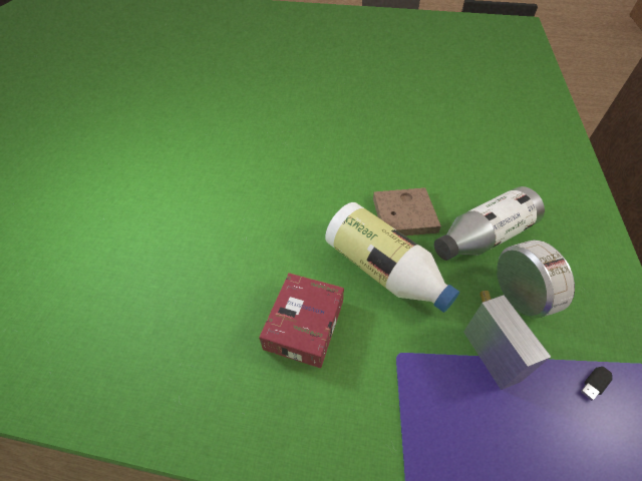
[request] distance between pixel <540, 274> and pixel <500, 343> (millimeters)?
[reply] Around 88 millimetres
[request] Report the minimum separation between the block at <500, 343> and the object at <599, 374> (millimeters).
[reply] Around 57 millimetres
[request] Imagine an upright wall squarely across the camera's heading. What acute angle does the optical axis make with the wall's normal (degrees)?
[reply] Around 51 deg
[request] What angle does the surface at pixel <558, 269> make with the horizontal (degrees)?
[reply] Around 20 deg
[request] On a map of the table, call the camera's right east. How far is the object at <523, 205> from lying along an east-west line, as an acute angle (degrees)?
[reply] Around 30 deg
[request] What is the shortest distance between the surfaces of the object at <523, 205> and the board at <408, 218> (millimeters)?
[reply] Around 15 millimetres
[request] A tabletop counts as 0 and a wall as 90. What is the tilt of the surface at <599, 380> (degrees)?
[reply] Around 1 deg
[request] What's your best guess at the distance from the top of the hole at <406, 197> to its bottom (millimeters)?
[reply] Around 5 millimetres
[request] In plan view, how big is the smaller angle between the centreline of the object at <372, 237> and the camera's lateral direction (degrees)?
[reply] Around 45 deg
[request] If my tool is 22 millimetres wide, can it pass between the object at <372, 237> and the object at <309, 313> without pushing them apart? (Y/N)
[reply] Y
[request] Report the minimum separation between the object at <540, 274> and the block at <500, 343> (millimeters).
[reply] Around 45 millimetres
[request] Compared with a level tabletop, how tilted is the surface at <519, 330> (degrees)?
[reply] Around 0 deg
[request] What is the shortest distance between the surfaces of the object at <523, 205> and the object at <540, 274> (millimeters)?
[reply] Around 20 millimetres
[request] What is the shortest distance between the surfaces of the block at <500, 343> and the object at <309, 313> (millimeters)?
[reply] Around 144 millimetres
